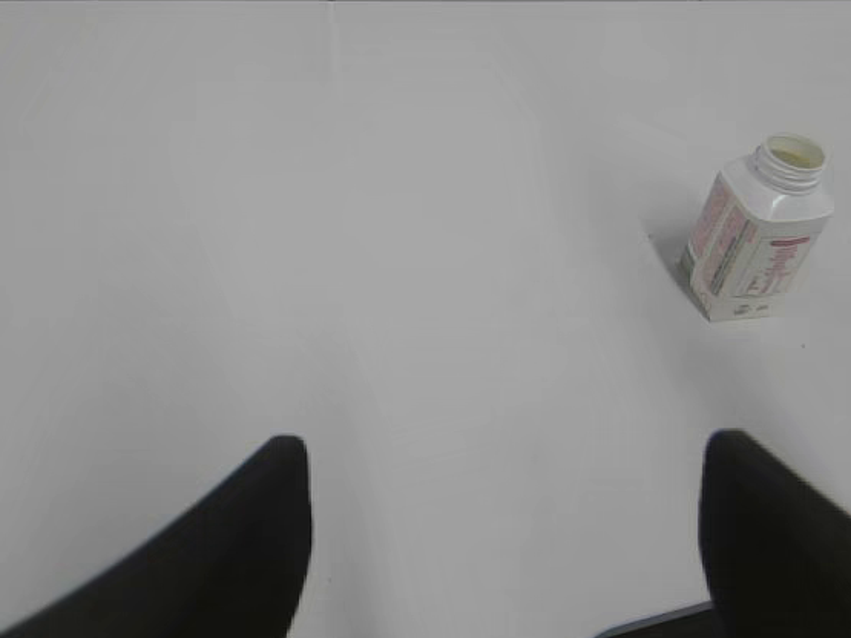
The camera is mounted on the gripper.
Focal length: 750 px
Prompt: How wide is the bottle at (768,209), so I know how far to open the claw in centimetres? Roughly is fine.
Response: 5

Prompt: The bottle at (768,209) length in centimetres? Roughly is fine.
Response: 10

